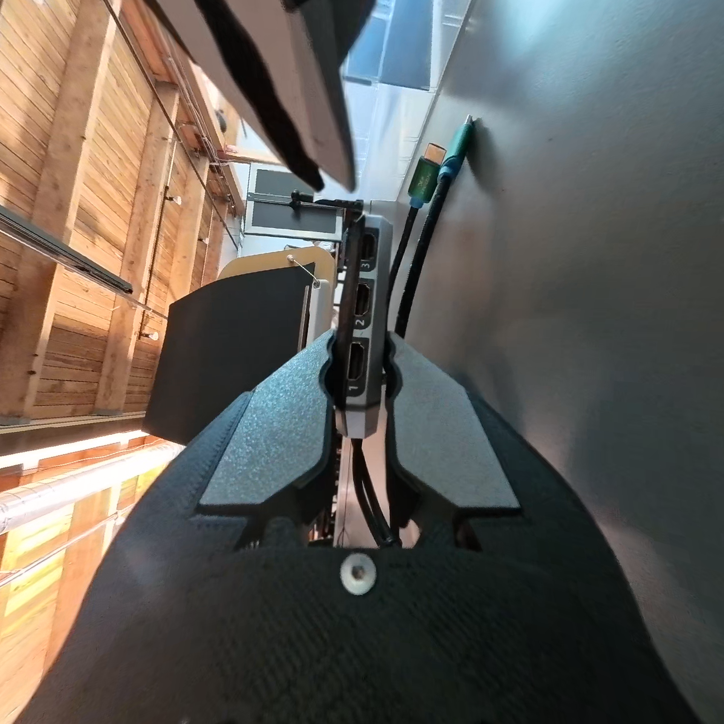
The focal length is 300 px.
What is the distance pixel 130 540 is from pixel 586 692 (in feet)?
0.249

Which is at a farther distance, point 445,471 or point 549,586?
point 445,471

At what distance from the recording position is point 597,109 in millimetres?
93

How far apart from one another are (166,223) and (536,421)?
6.180 meters

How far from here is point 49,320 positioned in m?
2.655

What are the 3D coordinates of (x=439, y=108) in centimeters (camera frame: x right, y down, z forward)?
(6.3, -20.6, 24.6)

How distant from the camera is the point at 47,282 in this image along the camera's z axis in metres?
2.644

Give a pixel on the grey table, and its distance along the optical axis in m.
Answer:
(587, 274), 0.091 m

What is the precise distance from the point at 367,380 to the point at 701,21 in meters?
0.119

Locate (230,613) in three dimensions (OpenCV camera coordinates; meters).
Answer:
(-0.020, 0.038, 0.045)

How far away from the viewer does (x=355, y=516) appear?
1.510ft

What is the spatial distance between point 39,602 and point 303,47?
5.192m

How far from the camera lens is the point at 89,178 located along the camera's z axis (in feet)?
10.760

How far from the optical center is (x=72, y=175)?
277.8 cm

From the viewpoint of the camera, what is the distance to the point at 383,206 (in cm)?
47.1

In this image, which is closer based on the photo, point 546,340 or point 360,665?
point 360,665

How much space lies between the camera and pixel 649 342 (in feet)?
0.235

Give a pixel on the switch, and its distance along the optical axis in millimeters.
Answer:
(362,352), 116 millimeters

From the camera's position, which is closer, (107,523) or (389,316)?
(389,316)
